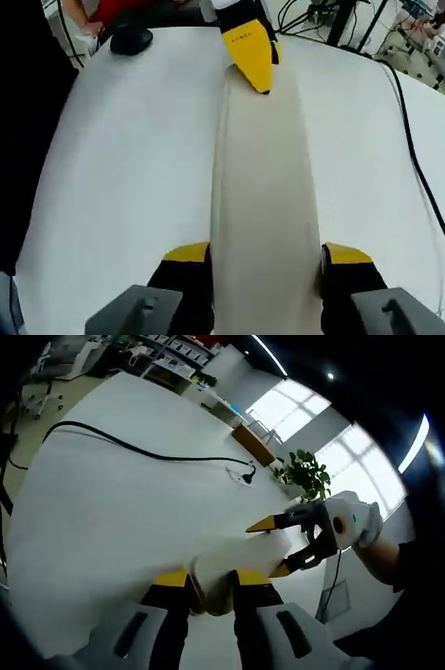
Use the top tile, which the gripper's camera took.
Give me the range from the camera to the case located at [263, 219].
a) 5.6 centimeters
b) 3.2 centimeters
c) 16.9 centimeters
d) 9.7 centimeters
d) 9.7 centimeters
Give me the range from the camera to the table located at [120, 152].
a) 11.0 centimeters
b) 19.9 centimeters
b) 19.9 centimeters
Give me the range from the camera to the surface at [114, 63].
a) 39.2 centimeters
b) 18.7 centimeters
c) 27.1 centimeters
c) 27.1 centimeters
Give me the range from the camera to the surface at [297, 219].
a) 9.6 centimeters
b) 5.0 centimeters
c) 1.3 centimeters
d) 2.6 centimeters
a) 9.6 centimeters
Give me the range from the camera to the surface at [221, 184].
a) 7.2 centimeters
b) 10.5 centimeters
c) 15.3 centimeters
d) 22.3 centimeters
b) 10.5 centimeters
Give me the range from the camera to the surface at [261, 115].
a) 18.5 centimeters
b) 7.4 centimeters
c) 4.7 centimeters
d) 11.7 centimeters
d) 11.7 centimeters
